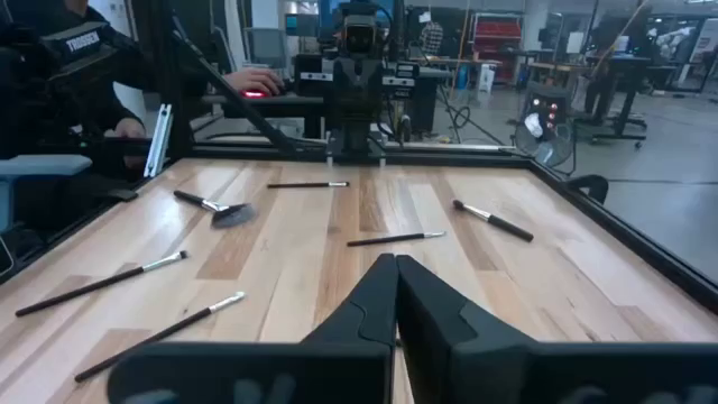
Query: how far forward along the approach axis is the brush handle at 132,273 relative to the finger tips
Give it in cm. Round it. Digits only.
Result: 24
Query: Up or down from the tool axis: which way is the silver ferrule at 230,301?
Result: down
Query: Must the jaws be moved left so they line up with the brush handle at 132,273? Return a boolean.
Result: true
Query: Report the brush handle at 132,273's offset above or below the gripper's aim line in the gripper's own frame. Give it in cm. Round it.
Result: down by 15
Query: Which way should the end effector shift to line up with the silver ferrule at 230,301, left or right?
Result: left
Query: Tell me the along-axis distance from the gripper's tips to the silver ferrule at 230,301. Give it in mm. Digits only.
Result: 208
